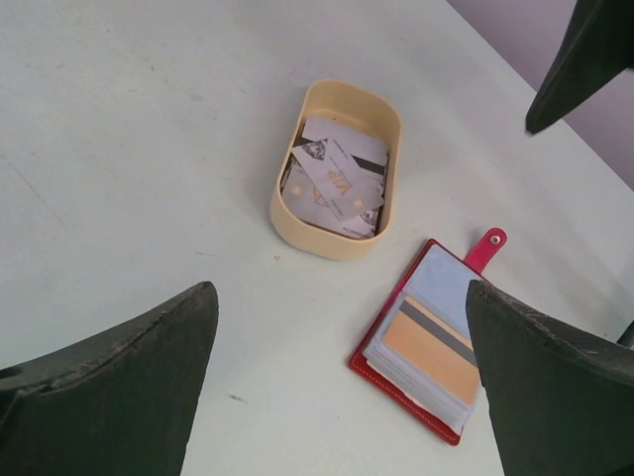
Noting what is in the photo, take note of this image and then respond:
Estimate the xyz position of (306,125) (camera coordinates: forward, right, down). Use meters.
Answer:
(0.413, -0.010, -0.109)

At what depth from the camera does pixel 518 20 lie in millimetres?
678

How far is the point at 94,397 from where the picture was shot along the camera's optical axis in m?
0.079

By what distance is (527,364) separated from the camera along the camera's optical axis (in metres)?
0.096

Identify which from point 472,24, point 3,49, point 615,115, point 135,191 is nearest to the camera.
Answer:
point 135,191

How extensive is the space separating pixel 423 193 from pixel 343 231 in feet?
0.443

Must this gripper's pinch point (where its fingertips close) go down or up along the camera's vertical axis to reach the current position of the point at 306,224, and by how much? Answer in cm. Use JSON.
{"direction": "up", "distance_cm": 2.9}

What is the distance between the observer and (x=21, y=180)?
33.2 centimetres

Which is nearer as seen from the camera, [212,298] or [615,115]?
[212,298]

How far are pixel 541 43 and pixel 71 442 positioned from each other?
79.8 centimetres

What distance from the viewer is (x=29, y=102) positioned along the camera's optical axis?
369 millimetres

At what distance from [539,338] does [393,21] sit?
0.627 metres

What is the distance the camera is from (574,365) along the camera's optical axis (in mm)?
77

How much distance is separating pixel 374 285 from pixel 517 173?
0.274m

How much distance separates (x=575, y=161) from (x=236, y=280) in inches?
19.71

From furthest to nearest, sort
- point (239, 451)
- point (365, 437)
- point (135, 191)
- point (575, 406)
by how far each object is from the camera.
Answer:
point (135, 191)
point (365, 437)
point (239, 451)
point (575, 406)

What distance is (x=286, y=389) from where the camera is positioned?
1.009 feet

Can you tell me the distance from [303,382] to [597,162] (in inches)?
21.38

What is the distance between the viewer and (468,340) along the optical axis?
35.1cm

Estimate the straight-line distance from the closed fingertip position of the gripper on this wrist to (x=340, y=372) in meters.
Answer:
0.195

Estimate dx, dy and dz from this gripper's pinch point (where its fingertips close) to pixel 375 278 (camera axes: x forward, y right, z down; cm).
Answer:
(22.8, 4.4, 1.7)

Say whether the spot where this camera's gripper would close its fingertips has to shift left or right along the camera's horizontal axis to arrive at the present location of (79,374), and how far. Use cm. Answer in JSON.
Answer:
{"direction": "left", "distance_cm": 4.9}

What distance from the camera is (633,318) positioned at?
1.470 ft

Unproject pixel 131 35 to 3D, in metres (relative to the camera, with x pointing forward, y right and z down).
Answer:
(0.444, -0.188, -0.206)

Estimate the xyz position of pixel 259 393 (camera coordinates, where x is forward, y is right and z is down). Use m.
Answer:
(0.301, -0.040, 0.109)

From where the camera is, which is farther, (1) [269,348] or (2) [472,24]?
(2) [472,24]

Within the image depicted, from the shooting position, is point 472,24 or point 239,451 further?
point 472,24
